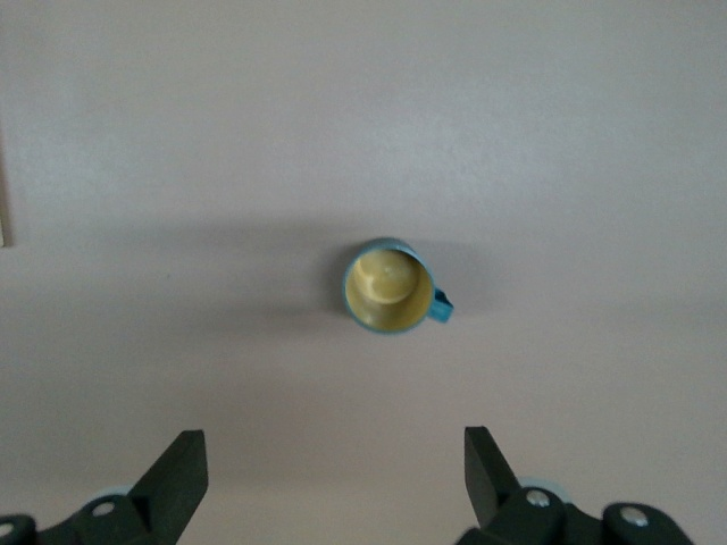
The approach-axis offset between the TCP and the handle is 11.7 inches.
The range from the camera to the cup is 19.3 inches.
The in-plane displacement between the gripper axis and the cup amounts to 1.6 inches right and 0.2 inches up.
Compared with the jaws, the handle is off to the right.
